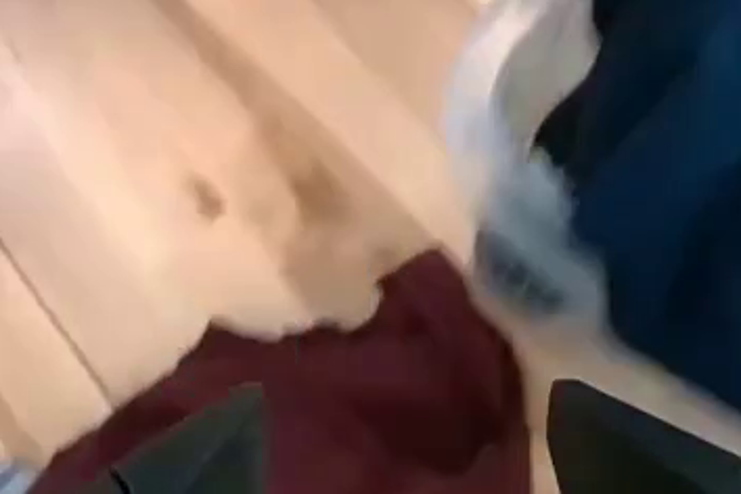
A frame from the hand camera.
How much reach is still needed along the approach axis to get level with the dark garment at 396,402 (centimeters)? 12.9 centimeters
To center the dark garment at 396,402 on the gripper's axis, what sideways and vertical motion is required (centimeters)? right by 0.4 centimeters, then down by 6.7 centimeters
